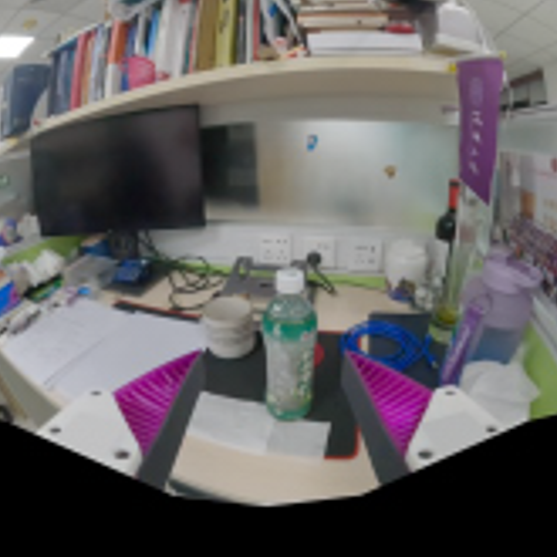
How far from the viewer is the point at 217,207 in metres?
0.785

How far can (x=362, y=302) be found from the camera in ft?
2.188

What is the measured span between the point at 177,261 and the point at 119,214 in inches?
8.81

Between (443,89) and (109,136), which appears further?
(109,136)

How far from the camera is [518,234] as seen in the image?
33.6 centimetres

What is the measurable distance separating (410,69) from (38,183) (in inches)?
38.50

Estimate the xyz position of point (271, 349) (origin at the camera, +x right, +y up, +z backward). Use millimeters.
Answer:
(-7, -78, -319)

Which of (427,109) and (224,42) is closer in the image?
(224,42)

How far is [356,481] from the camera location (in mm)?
272

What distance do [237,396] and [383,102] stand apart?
2.148ft

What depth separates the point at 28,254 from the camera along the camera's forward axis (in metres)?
0.634

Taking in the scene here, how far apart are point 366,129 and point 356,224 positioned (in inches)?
9.25

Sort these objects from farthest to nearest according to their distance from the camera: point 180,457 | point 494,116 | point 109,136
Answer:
point 109,136
point 180,457
point 494,116

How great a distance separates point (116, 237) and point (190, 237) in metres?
0.244

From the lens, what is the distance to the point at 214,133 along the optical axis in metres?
0.691

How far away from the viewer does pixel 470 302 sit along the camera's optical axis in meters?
0.313

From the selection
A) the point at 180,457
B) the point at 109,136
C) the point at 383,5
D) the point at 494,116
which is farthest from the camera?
the point at 109,136

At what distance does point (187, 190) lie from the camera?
687 mm

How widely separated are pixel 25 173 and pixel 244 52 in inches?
32.72

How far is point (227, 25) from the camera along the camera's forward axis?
40.1cm

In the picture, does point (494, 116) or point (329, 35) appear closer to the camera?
point (494, 116)

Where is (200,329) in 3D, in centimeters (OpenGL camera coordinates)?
(-15.4, -10.4, -57.5)

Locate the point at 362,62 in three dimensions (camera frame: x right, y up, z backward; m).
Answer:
(0.132, 0.317, -0.342)
